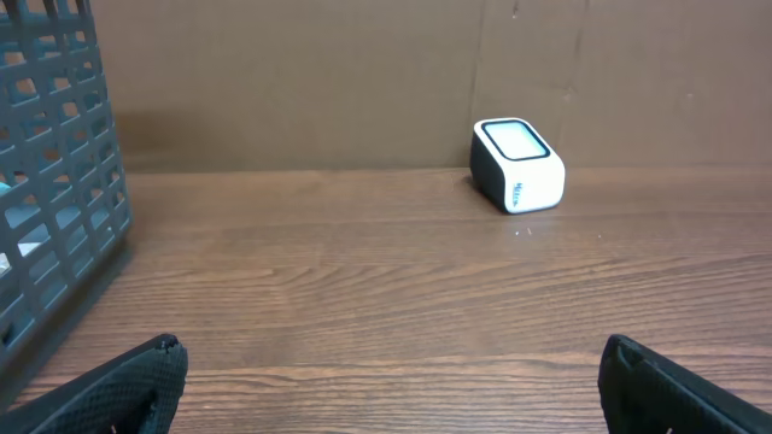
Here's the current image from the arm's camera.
**Question:** What is the distance between the camera and the grey basket at 65,211? Use cm. Just the number.
**Answer:** 29.9

**Question:** In this picture, the grey basket at 65,211 is left of the gripper or right?
**Answer:** left

